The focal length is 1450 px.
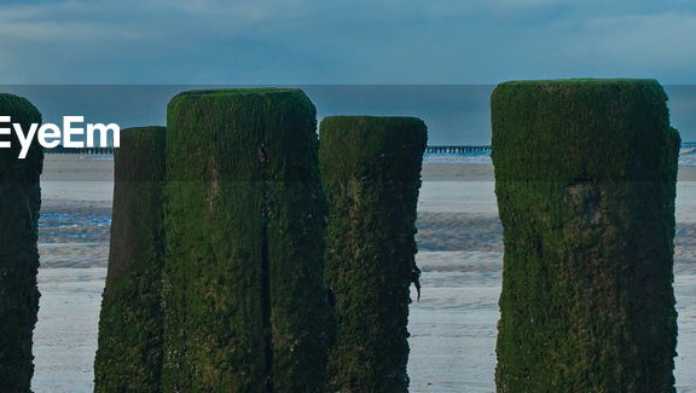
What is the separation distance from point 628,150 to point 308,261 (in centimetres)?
176

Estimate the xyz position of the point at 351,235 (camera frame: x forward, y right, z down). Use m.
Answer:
(10.22, 0.02, 0.27)

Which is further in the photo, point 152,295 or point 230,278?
point 152,295

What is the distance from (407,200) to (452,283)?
738 inches

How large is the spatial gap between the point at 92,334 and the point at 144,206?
12.9 meters

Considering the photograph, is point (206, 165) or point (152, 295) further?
point (152, 295)

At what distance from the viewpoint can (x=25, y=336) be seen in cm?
705

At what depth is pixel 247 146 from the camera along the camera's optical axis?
7542 mm

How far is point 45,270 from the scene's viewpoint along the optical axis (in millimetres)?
30102

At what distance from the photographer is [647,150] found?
305 inches

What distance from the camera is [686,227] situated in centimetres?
4033

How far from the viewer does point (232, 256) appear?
757cm

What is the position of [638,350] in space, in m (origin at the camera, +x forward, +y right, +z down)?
(7.69, 1.48, 0.78)

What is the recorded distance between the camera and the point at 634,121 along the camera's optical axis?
7.74 metres

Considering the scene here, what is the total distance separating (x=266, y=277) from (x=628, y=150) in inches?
78.6

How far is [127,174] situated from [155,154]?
0.26 m

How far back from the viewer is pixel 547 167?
7.68m

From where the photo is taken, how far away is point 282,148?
761 centimetres

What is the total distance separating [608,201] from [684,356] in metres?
14.4

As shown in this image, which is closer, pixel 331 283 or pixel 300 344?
pixel 300 344

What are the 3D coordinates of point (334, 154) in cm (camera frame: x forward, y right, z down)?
(1026, -10, -30)
